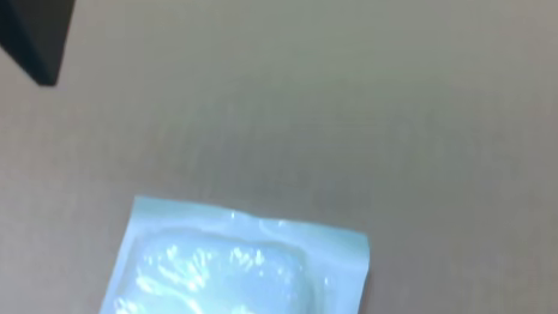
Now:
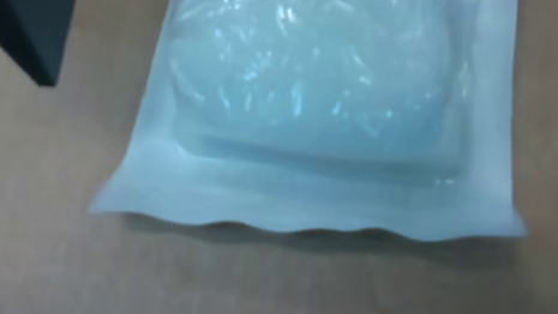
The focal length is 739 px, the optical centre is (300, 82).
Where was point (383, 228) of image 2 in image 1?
out of view
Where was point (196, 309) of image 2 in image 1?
out of view
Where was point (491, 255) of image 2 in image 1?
out of view
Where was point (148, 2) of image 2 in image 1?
[85, 310]
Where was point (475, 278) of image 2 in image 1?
out of view
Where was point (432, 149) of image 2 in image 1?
out of view
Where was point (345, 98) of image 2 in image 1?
out of view
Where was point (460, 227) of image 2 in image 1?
out of view
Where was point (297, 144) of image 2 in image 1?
out of view
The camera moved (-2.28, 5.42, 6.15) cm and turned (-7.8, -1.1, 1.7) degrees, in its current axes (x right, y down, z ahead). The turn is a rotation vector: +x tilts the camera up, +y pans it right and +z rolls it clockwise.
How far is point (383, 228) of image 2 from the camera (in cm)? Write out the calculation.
Same point in image 1: out of view, so can't triangulate
Depth ≈ 13.7 cm
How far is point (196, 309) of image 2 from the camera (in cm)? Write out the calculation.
Same point in image 1: out of view, so can't triangulate
Depth ≈ 13.3 cm
